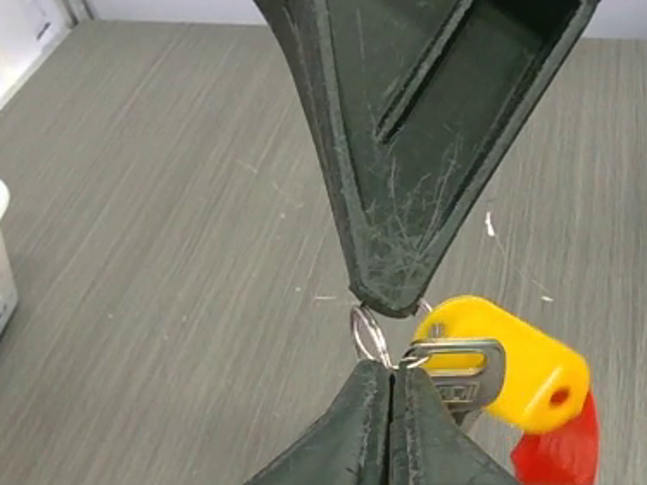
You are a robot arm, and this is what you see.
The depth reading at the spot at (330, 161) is 15.8 cm.
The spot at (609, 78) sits 71.9 cm from the camera.
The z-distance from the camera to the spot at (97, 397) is 56.1 cm.
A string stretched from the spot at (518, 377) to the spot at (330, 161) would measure 6.5 cm.
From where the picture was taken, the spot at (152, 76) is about 85.3 cm away.
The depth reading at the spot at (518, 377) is 16.6 cm.
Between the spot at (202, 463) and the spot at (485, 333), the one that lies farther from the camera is the spot at (202, 463).
